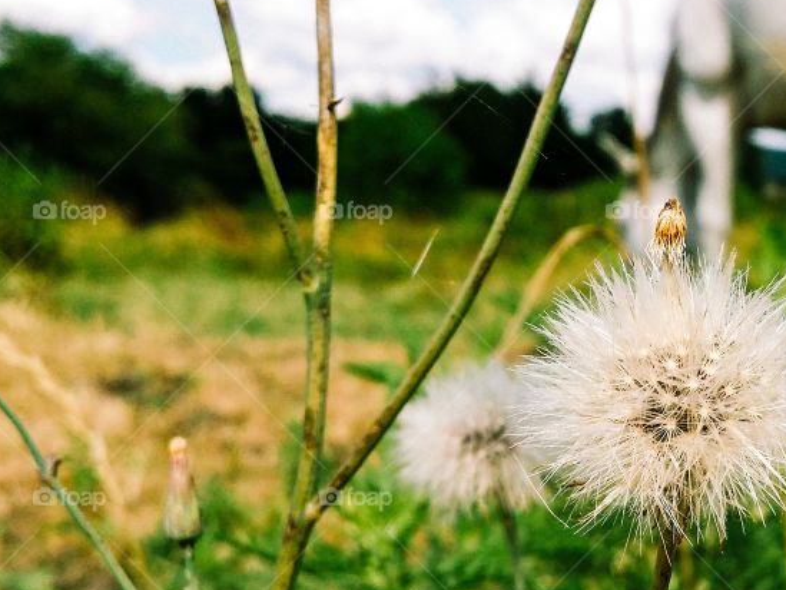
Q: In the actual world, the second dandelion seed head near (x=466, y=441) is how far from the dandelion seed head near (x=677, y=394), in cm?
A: 8.9
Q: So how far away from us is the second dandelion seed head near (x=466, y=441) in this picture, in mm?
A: 311
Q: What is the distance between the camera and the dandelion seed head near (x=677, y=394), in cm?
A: 23.2
